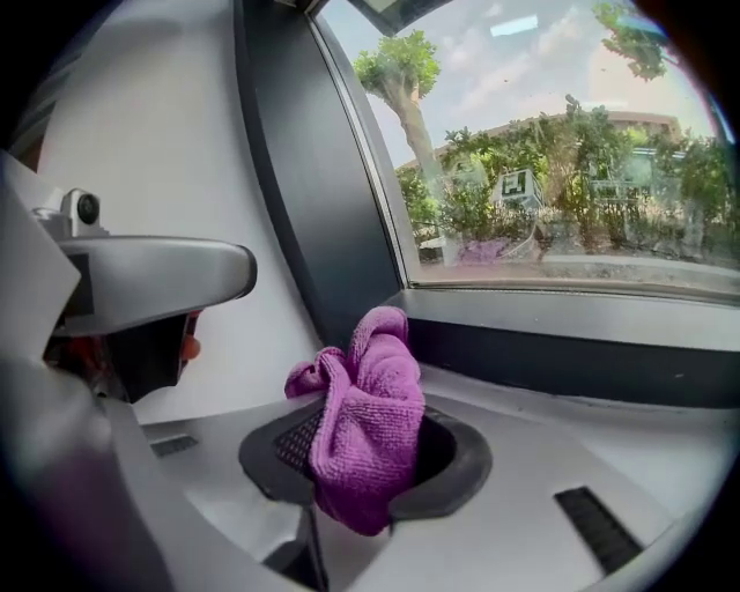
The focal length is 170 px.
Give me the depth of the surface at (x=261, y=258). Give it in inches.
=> 6.0
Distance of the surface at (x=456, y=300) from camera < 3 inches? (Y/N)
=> N
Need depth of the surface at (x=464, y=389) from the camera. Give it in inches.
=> 5.0
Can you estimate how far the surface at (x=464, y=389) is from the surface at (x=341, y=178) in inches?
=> 9.0
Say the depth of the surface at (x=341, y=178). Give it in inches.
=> 6.2
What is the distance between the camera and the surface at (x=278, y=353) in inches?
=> 6.5
